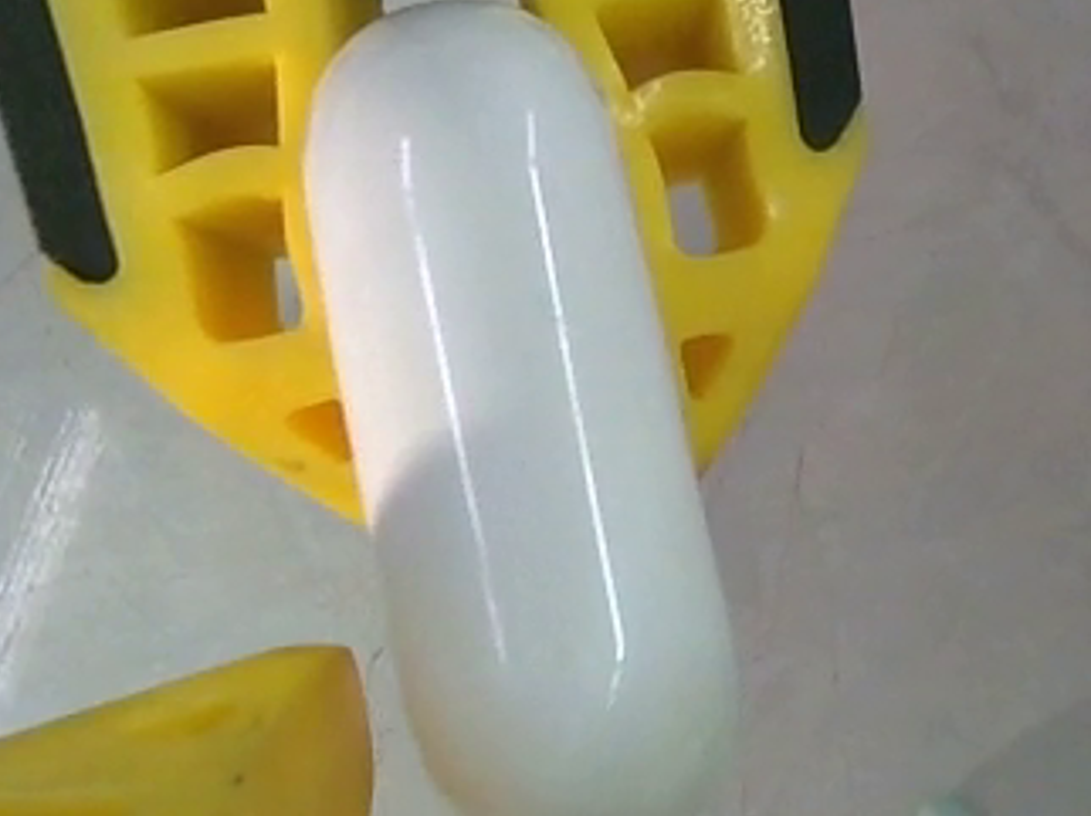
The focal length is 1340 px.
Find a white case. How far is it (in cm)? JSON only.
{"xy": [513, 421], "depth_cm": 8.2}
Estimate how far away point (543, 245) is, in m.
0.085
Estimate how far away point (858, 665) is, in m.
0.336
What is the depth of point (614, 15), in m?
0.107
